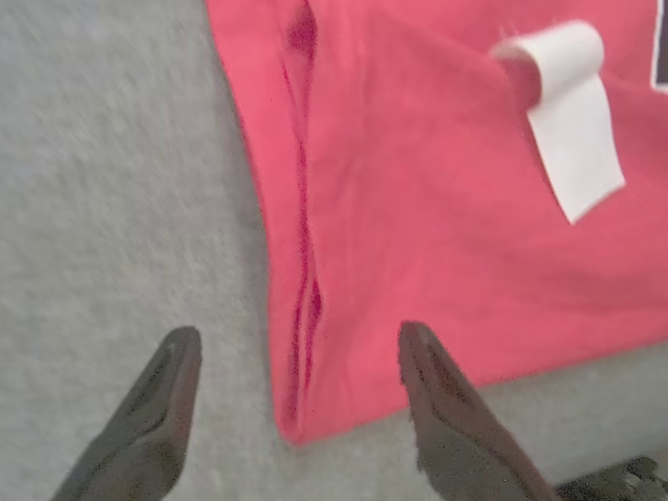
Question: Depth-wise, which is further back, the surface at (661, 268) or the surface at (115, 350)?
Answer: the surface at (661, 268)

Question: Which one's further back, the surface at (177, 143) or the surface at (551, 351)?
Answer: the surface at (551, 351)

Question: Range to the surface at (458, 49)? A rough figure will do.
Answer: 138 millimeters

